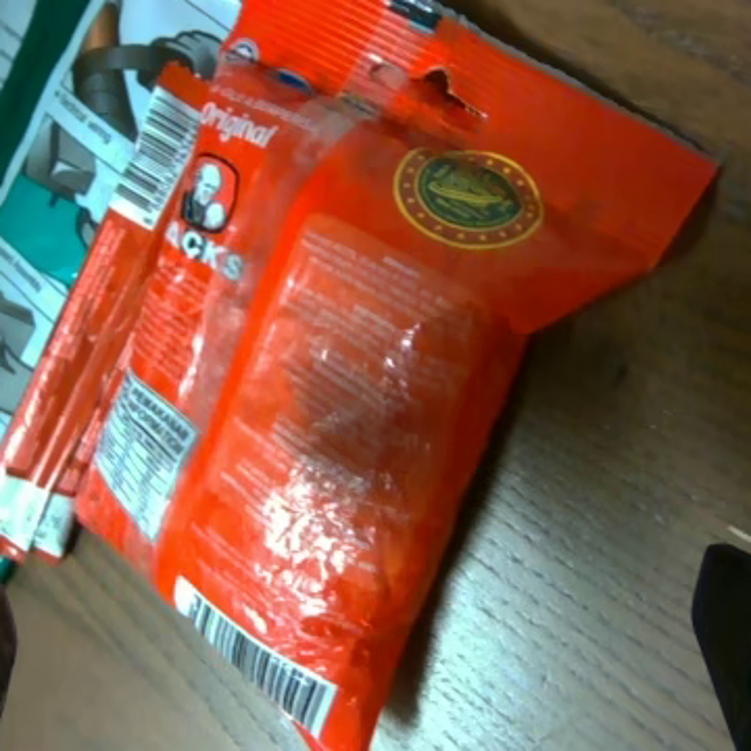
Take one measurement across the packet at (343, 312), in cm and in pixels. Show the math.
Physical size ≈ 14.2 cm
Endpoints: (169, 600), (503, 51)
Size in pixels = √((503 − 169)² + (600 − 51)²) = 643 px
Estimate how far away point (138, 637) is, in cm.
20.2
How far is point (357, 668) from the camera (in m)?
0.139
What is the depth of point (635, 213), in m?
0.127
